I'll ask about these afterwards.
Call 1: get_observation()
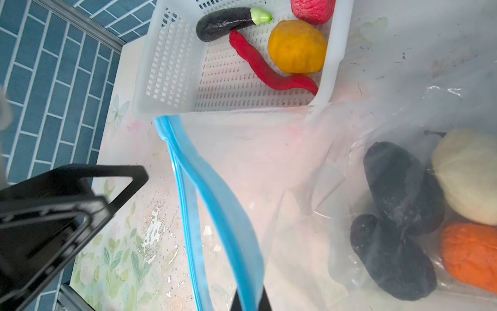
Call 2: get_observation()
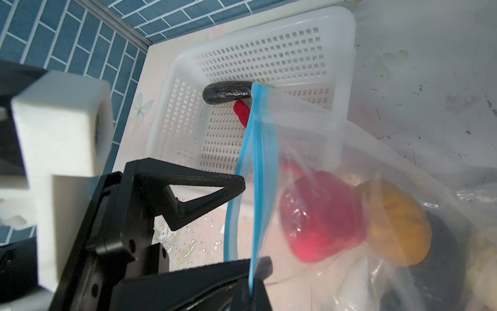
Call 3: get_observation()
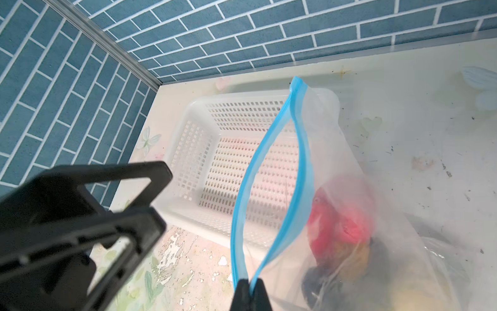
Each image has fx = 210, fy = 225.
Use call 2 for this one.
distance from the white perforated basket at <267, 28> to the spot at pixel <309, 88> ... 12cm
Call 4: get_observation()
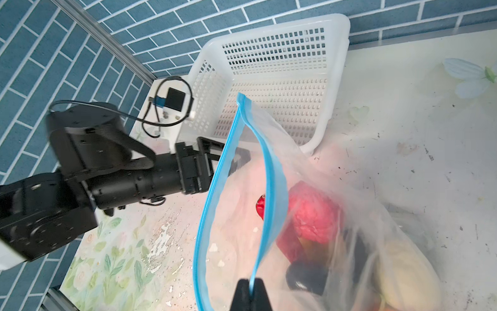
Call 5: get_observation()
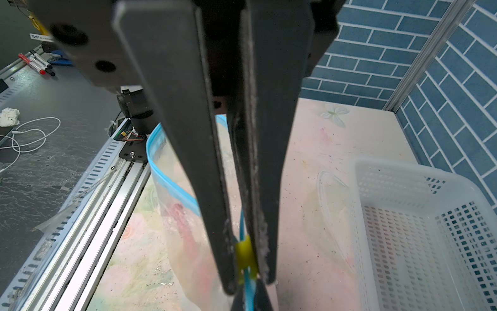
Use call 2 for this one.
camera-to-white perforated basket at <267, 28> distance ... 34cm
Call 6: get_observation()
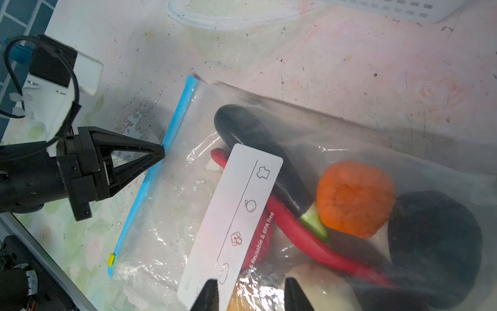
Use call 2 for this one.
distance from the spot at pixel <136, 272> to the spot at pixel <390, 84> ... 38cm
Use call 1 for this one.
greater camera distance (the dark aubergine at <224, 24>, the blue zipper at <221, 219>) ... the dark aubergine
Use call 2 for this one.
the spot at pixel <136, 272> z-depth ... 11cm
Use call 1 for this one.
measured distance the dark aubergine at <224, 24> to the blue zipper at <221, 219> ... 41cm
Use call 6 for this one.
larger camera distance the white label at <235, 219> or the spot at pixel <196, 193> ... the spot at pixel <196, 193>
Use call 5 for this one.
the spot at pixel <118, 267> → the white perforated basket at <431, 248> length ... 63cm
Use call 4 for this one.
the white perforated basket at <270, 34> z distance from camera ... 48cm
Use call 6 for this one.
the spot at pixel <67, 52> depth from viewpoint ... 18cm
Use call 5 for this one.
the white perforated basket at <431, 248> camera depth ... 45cm
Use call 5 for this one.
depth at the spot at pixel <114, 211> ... 44cm
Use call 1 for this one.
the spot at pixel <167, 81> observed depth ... 43cm
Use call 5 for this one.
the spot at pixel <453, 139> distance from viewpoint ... 55cm
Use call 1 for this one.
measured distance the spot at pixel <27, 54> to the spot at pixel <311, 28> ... 71cm
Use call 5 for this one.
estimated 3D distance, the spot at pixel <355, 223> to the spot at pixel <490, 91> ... 44cm
